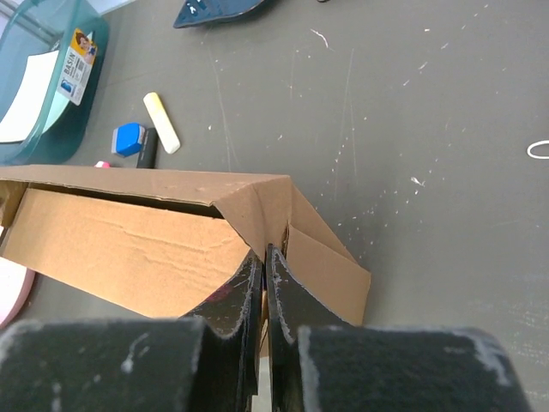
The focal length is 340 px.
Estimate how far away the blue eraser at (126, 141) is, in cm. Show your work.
Actual span: about 5.2 cm
Edge pixels: (123, 156), (131, 123)
Apparent span = sqrt((131 - 123)^2 + (156 - 123)^2) = 34 px
Depth = focal length * actual span / apparent span = 340 * 5.2 / 34 = 52.0 cm
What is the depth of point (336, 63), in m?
0.384
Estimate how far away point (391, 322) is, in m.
0.290
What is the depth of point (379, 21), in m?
0.372
